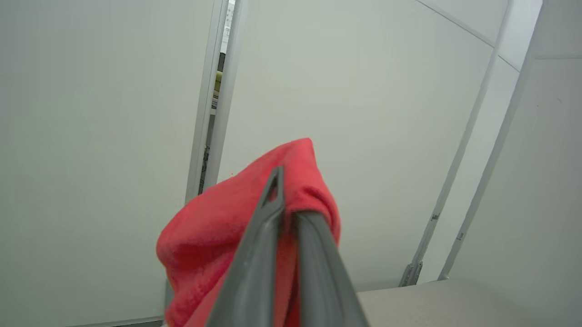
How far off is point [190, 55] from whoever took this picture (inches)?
Roughly 20.6 inches.
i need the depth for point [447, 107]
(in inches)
35.1 inches, roughly.
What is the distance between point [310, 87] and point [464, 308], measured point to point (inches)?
Around 31.0 inches.
